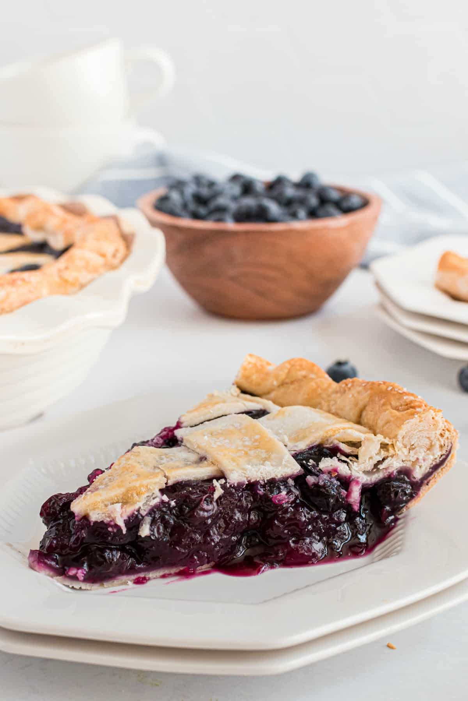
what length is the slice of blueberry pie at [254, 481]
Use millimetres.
122 mm

